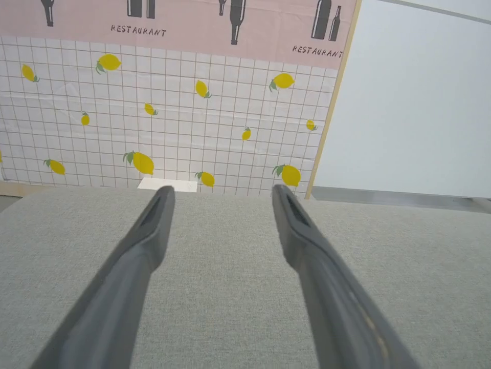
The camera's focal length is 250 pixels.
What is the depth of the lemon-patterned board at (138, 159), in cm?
91.4
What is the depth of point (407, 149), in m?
1.15
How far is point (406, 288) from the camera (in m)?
0.29
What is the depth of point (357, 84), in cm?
102.2
